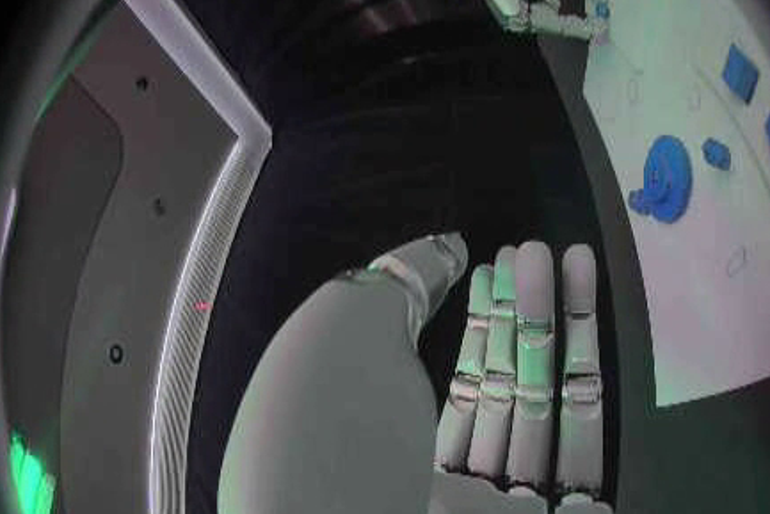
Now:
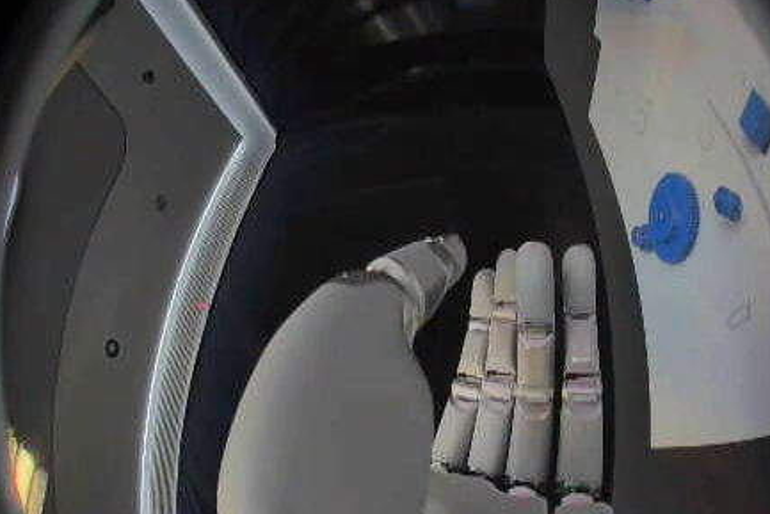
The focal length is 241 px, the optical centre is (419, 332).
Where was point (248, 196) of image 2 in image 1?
[245, 196]
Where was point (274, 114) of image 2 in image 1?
[269, 112]
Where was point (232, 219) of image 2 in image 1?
[230, 219]
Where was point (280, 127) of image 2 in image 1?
[275, 124]
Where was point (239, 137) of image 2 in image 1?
[235, 137]
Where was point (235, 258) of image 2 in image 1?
[235, 258]
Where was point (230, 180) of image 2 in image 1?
[227, 181]
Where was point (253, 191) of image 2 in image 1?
[250, 190]
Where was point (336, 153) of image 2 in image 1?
[333, 147]
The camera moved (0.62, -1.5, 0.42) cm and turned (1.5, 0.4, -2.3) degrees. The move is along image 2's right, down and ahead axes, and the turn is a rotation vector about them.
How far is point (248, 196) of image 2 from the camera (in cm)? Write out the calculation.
In image 1: (245, 196)
Lens distortion: too large to triangulate
Estimated depth ≈ 129.4 cm
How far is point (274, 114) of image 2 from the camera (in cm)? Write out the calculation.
In image 1: (269, 112)
Lens distortion: too large to triangulate
Estimated depth ≈ 130.7 cm
